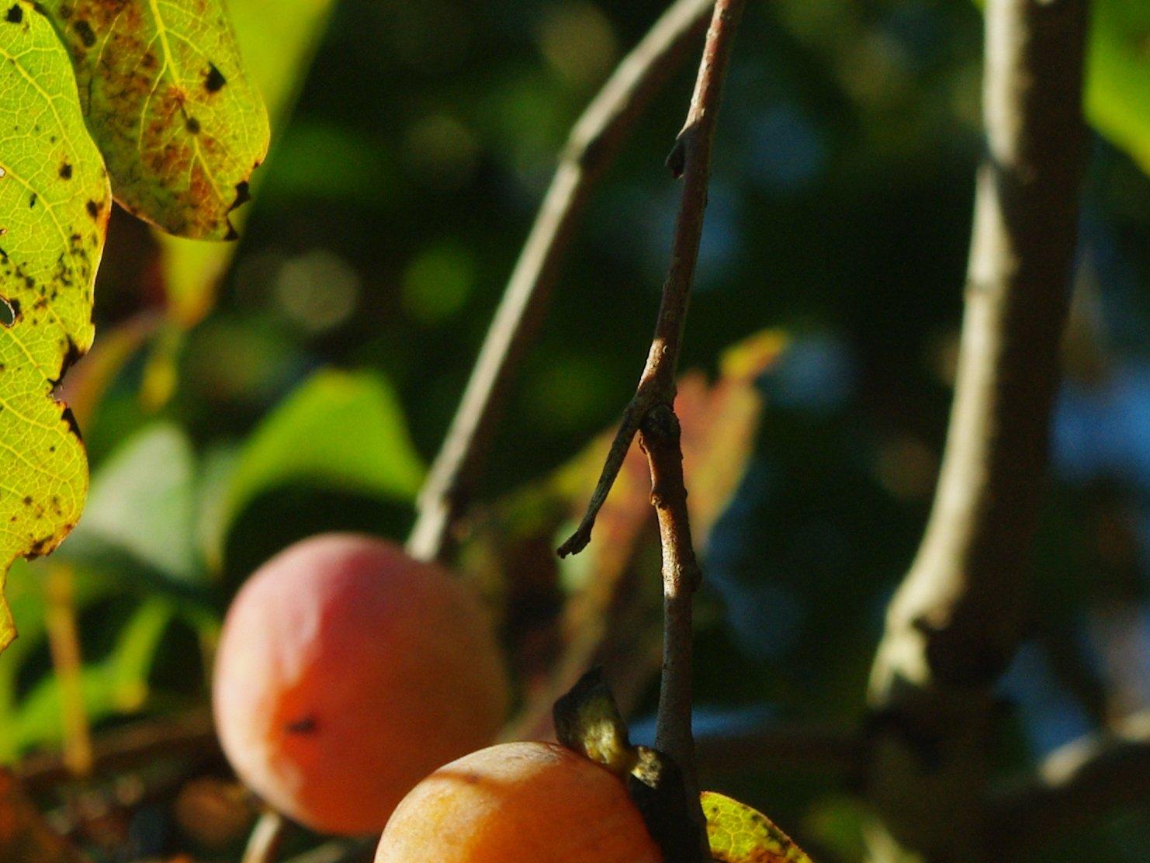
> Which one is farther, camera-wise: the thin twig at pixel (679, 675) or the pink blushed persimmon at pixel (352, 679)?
The pink blushed persimmon.
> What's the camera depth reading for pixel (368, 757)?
0.316 m.
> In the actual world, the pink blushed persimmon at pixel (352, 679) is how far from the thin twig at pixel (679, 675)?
0.099 m.
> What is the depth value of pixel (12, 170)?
0.239 m.
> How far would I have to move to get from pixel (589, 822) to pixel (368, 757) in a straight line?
0.093 m.
